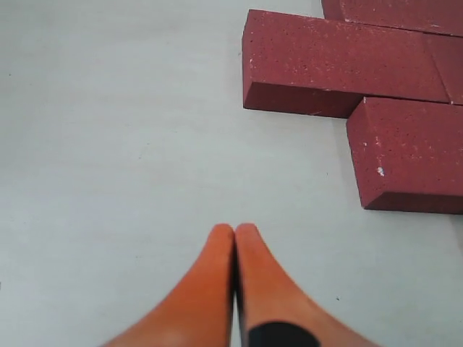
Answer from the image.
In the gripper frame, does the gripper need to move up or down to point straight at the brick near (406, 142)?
down

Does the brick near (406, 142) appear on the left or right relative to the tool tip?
right

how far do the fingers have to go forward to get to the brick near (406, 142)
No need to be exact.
26 centimetres

